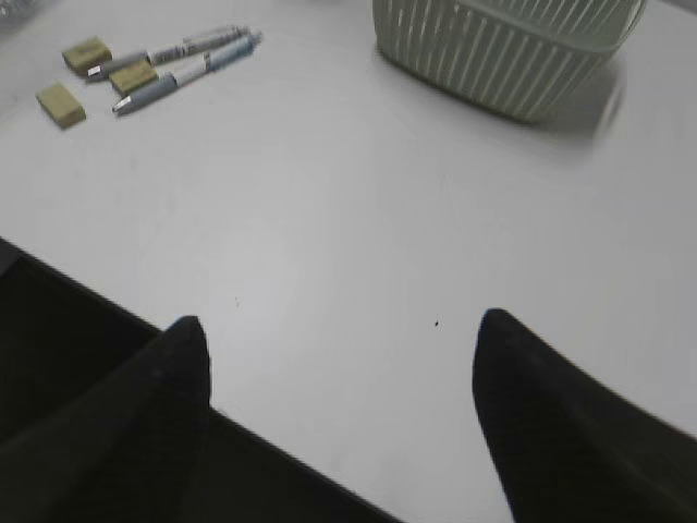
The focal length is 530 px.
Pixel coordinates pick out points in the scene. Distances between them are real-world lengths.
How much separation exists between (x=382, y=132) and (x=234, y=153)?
12.0 centimetres

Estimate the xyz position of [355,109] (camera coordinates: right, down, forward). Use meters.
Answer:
(0.004, -0.111, 0.447)

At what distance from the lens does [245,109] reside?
0.433m

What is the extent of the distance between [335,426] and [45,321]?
34.15 inches

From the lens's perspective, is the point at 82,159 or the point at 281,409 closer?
the point at 281,409

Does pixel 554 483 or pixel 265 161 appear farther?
pixel 265 161

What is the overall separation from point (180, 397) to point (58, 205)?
327mm

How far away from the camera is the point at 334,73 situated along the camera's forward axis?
0.465 m

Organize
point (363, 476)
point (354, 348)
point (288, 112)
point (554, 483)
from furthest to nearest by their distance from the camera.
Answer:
1. point (288, 112)
2. point (354, 348)
3. point (363, 476)
4. point (554, 483)

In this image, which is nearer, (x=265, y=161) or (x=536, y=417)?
(x=536, y=417)

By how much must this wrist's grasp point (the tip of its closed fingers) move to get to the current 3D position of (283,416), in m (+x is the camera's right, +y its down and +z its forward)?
(-0.039, 0.078, 0.196)

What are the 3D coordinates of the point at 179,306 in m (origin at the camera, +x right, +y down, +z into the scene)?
(-0.111, 0.042, 0.345)

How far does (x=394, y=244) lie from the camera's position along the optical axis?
0.385 m

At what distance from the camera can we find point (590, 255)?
39.8 cm

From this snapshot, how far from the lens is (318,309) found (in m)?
0.354

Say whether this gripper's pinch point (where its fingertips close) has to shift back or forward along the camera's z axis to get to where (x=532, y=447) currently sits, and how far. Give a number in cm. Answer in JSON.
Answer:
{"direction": "back", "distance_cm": 2.8}

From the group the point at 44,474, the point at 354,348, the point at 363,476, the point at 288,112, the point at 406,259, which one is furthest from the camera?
the point at 288,112

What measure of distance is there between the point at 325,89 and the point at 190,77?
11.0cm

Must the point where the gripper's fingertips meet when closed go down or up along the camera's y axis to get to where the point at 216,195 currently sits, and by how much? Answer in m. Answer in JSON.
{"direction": "up", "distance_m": 0.059}

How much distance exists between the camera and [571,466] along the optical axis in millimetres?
78

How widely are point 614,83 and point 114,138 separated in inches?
17.15

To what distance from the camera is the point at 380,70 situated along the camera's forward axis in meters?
0.472

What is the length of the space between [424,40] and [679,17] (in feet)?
1.036

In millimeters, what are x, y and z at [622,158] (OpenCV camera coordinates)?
(227, -70, 451)

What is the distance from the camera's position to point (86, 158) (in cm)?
39.4

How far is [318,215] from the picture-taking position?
1.282 feet

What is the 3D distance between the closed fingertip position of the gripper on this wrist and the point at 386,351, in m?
0.229
